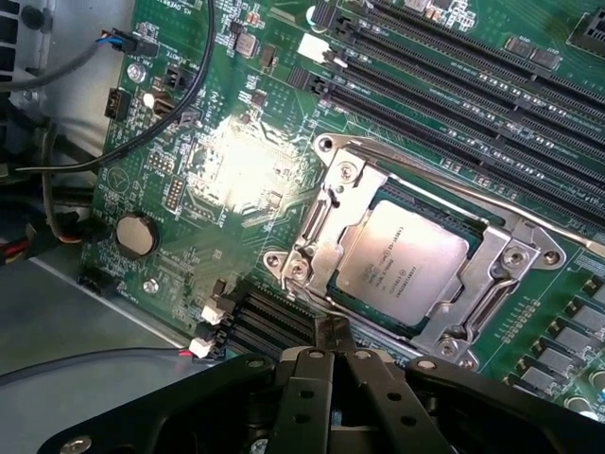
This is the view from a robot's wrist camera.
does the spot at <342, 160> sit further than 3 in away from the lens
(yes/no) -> Yes.
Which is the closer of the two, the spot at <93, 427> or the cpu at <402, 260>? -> spot at <93, 427>
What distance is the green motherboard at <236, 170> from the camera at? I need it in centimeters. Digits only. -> 16.0
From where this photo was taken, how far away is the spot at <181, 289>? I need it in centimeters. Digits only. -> 18.6
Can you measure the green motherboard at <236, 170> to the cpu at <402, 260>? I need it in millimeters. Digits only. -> 78
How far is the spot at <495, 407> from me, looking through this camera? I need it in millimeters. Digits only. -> 84
